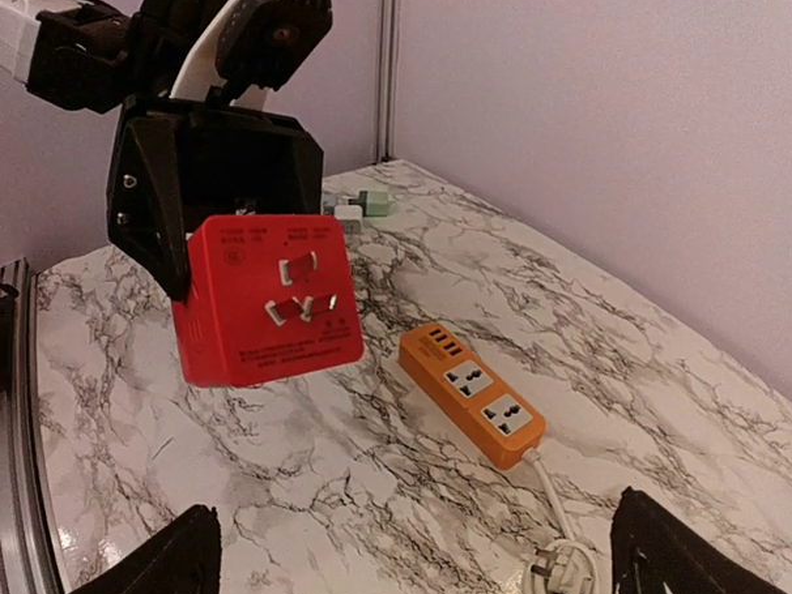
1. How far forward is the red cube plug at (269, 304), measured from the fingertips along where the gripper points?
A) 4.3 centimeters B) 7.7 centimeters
B)
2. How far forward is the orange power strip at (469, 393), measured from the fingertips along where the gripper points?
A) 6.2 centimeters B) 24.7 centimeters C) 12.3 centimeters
B)
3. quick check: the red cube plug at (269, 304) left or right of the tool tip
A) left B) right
A)
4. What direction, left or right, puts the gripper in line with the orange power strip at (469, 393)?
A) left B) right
B)
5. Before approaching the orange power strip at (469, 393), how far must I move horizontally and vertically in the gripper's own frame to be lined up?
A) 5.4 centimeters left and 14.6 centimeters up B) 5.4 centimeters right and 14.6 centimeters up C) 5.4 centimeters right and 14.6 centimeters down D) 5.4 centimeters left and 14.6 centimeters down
C)
